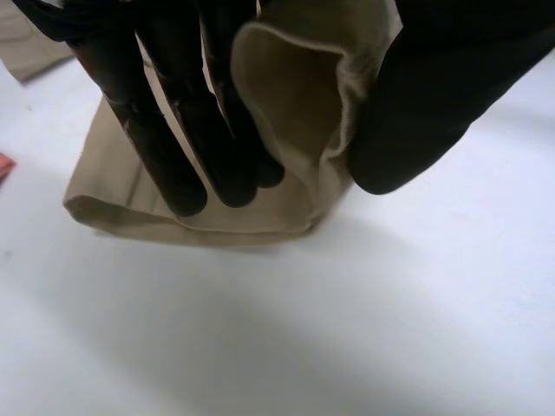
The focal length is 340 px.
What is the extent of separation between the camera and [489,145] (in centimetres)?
20.8

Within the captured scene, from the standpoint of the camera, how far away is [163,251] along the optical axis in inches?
8.35

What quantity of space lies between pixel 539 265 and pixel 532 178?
51mm

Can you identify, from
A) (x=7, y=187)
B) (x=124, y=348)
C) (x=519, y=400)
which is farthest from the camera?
(x=7, y=187)

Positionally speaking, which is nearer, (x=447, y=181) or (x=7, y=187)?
(x=447, y=181)

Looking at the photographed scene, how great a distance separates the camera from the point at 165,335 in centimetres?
19.5

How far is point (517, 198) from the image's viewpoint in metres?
0.196

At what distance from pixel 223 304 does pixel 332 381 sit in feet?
0.236

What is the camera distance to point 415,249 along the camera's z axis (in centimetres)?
19.4

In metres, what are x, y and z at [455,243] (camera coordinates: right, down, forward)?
(0.100, 0.018, 0.192)

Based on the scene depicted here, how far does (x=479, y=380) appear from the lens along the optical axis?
0.553ft

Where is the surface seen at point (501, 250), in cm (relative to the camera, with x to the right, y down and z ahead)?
(12.4, 2.2, 18.7)

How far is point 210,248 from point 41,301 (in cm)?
11.3

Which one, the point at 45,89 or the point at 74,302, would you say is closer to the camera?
the point at 74,302

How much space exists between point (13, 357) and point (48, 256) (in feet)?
0.201

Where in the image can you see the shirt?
[295, 87]

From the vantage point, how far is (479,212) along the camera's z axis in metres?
0.196

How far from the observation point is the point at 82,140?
25.3 centimetres
